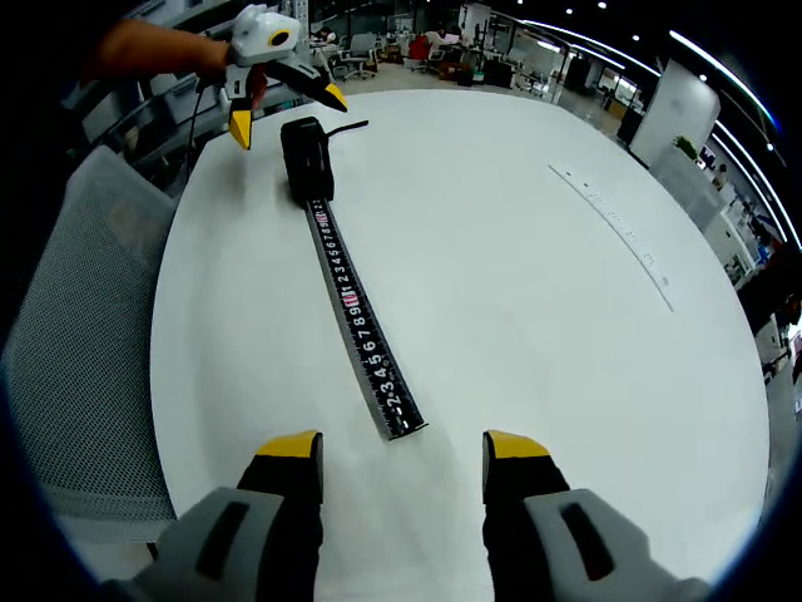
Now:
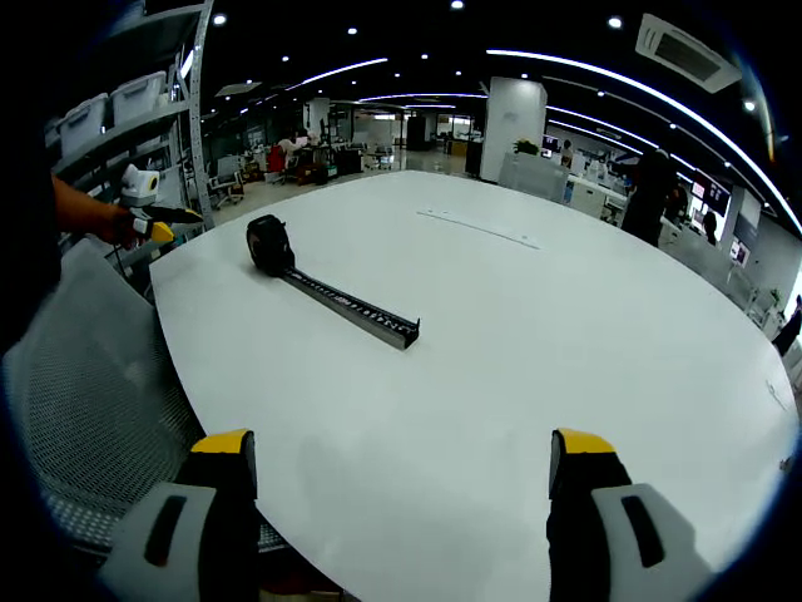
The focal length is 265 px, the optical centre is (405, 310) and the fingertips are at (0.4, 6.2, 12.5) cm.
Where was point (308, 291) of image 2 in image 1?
[317, 242]
